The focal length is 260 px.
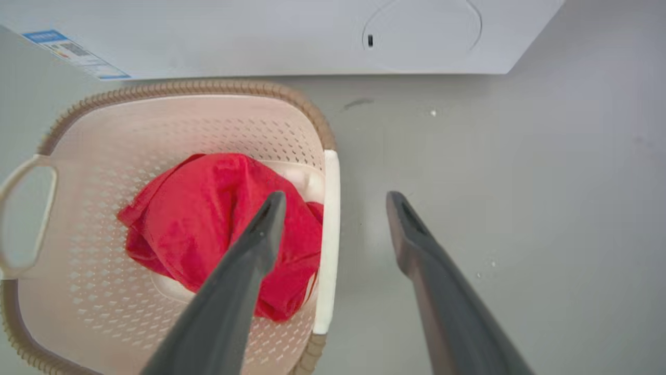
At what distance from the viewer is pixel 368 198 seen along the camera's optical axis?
13.11 inches

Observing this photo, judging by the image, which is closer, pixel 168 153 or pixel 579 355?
pixel 579 355

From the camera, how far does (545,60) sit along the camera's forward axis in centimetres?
33.5

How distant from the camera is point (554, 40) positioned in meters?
0.337

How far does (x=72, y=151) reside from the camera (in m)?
0.277

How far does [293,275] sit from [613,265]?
352mm

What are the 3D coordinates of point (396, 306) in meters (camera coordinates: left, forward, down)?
(-0.066, 0.254, 0.121)

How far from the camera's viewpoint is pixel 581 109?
12.47 inches

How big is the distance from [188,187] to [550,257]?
43.1 centimetres

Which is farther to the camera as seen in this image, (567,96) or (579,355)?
(567,96)

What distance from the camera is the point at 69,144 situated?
0.899 feet

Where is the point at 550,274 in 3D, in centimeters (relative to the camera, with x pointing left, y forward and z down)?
(-24.8, 27.8, 10.1)

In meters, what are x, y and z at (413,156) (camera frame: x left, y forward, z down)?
(-0.111, 0.342, -0.038)

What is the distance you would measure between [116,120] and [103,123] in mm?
15

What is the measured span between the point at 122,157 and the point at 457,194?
0.428 m

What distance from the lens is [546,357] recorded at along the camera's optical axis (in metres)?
0.249

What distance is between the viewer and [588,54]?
32.7 cm

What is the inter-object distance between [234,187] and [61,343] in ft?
0.680

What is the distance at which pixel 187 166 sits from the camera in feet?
1.049

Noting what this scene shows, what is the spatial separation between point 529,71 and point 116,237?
1.920 feet
